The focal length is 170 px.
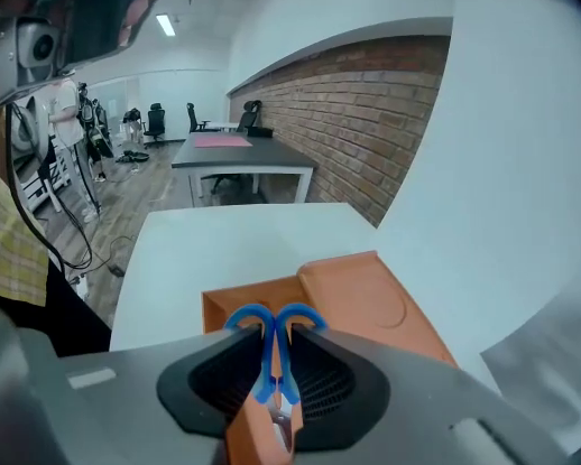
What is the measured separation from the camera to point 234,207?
16.29 inches

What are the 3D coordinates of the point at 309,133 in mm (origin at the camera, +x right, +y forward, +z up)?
(129, 1055, 667)

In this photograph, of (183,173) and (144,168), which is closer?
(183,173)

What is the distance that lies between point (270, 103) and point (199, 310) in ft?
6.509

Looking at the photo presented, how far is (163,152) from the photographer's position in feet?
9.764

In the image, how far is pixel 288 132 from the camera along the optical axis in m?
1.297

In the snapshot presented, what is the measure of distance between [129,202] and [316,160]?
208.9cm

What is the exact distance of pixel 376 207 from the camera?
27.65 inches

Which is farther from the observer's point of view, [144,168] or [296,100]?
[144,168]

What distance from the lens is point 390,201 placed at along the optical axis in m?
0.631

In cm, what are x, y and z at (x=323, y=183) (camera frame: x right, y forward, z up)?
(20.4, 101.1, 30.3)

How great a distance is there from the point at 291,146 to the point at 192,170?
2.825ft

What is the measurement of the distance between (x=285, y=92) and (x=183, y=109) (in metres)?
4.064

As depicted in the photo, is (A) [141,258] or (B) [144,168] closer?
(A) [141,258]

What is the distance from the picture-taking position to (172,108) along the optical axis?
128.15 inches

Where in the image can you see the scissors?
(275,328)

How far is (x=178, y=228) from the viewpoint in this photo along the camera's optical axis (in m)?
0.318

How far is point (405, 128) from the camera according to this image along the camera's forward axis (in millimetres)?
513
